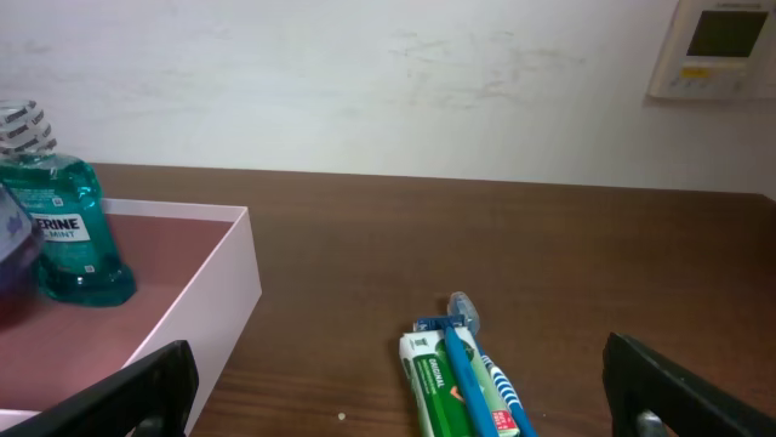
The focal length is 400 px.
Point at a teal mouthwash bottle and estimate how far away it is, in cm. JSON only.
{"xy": [85, 277], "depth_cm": 33.0}
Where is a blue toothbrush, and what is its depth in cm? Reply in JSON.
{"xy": [462, 307], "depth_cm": 32.8}
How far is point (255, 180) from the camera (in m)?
0.604
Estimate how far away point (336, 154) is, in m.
0.618
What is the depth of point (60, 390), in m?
0.278
